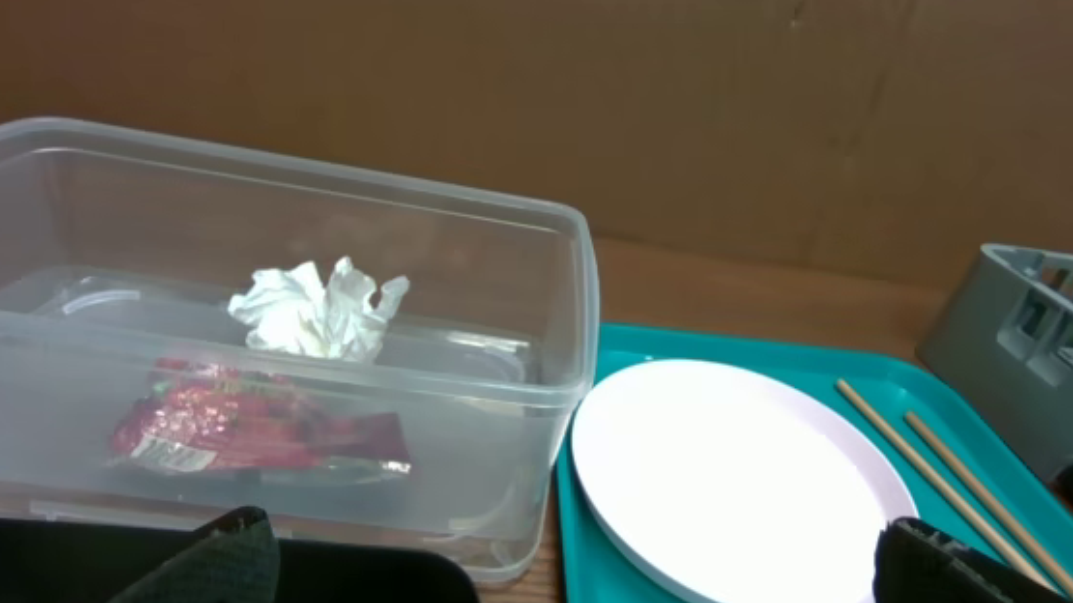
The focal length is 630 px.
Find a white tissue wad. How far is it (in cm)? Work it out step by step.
Position in the image: (314, 319)
Opposite edges: (233, 296), (395, 314)
Span in the image = √((395 - 233)² + (314 - 296)²) = 163 px
True span ≈ 9.1 cm
Depth = focal length · true span / span in the image = 630 · 9.1 / 163 = 35.2 cm
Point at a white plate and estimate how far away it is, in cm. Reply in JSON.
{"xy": [743, 491], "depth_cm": 33.9}
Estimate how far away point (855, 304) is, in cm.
60.1
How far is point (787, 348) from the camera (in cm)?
46.7
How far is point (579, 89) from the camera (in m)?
0.55
